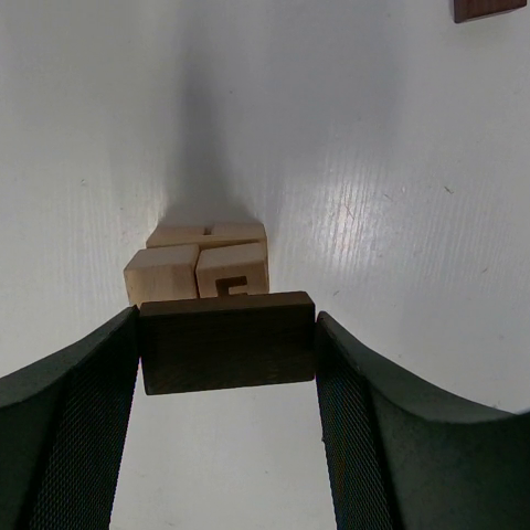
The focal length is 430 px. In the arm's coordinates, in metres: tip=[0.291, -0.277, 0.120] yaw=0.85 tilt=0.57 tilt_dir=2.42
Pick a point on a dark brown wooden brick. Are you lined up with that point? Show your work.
Dark brown wooden brick: at (230, 341)
Spot straight below the gripper: (227, 319)
Gap right in the picture ≈ 0.002 m
Gap up in the picture ≈ -0.005 m
Picture right, in the arm's axes = (cos(yaw), sin(yaw)) = (cos(0.85), sin(0.85)) = (0.660, 0.751)
Picture up, in the arm's axes = (-sin(yaw), cos(yaw)) = (-0.751, 0.660)
Move = gap right · picture right + gap up · picture up = 0.002 · (0.660, 0.751) + (-0.005) · (-0.751, 0.660) = (0.005, -0.002) m
Goal = tip + move = (0.291, -0.277) + (0.005, -0.002) = (0.296, -0.279) m
Distance to move = √(0.005² + (-0.002)²) = 0.005 m
Lined up (within 0.02 m)? 0.005 < 0.02, so yes
